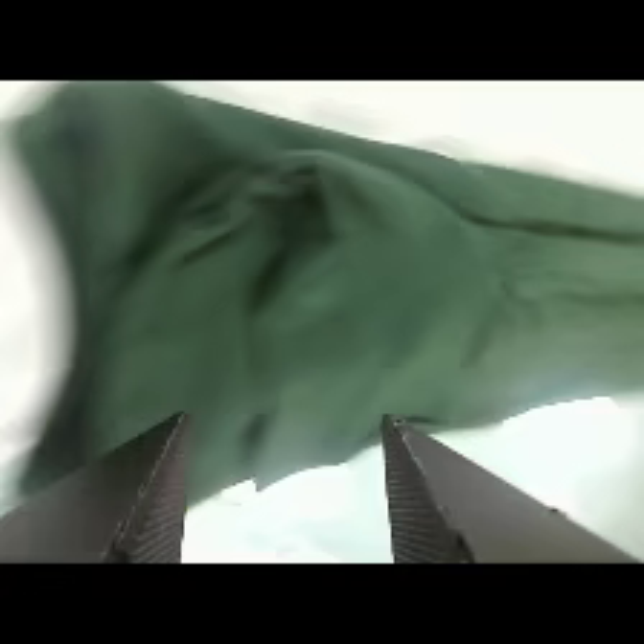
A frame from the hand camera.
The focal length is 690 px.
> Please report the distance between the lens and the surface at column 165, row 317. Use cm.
29.1 centimeters
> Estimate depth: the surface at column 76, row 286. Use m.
0.262 meters
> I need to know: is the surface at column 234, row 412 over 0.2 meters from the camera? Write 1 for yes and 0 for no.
1
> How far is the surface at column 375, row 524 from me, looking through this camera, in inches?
17.0 inches
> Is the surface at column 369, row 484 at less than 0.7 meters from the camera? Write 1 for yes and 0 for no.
1
